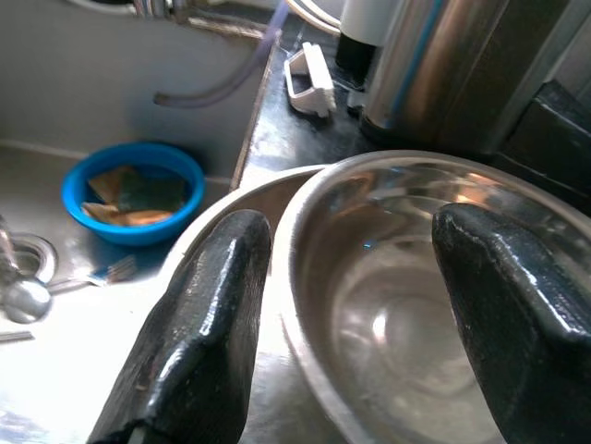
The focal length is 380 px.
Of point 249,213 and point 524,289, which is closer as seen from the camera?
point 524,289

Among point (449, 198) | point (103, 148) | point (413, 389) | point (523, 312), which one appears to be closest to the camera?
point (523, 312)

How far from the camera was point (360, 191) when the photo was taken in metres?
0.154

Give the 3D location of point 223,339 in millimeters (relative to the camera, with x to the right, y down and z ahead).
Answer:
(-11, 19, 57)

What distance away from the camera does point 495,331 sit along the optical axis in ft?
0.223

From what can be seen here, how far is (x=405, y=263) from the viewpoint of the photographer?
16.2cm

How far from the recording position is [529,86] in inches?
8.64

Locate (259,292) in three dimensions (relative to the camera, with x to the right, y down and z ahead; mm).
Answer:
(-7, 17, 83)

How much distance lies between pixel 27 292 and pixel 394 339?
393 millimetres

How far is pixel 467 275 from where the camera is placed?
7.8cm

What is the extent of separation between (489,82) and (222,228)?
0.690ft

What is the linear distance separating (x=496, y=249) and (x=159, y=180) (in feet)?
1.519

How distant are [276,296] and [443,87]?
0.609 ft

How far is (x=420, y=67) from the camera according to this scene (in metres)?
0.225

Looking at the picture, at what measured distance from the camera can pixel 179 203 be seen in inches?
18.05

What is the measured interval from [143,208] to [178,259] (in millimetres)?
344

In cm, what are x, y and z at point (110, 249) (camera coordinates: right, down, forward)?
(-20.9, 3.6, 42.1)

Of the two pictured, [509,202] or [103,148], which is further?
[103,148]

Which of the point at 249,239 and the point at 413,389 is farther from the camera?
the point at 413,389

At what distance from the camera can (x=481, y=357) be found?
0.241ft

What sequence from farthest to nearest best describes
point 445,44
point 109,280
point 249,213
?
point 109,280 > point 445,44 > point 249,213

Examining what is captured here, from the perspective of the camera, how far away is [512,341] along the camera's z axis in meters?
0.063

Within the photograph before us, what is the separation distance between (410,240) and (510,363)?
0.102 m
